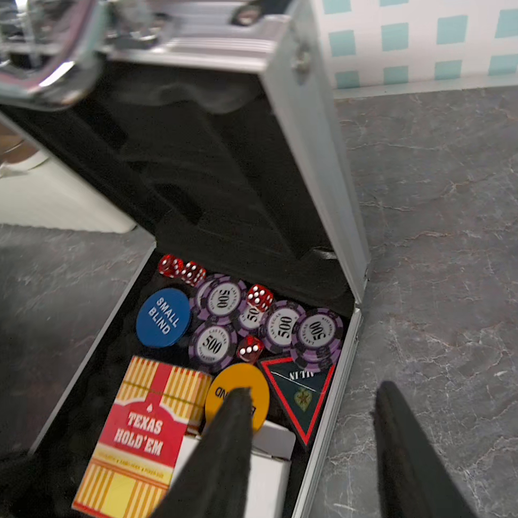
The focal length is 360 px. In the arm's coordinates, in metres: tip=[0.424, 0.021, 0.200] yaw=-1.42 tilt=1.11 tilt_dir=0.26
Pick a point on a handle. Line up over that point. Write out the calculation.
Handle: pixel (48, 88)
Going straight down, the gripper lands at: (371, 465)
Gap right in the picture ≈ -0.063 m
Gap up in the picture ≈ 0.070 m
Picture right, in the arm's axes = (cos(yaw), sin(yaw)) = (cos(-1.42), sin(-1.42)) = (0.150, -0.989)
Picture up, in the arm's axes = (-sin(yaw), cos(yaw)) = (0.989, 0.150)
Move = gap right * picture right + gap up * picture up = -0.063 * (0.150, -0.989) + 0.070 * (0.989, 0.150) = (0.060, 0.073) m
Target = tip + move = (0.424, 0.021) + (0.060, 0.073) = (0.484, 0.094) m
Distance to move = sqrt(0.060^2 + 0.073^2) = 0.094 m
Lined up before moving (within 0.02 m)? 0.094 >= 0.02, so no
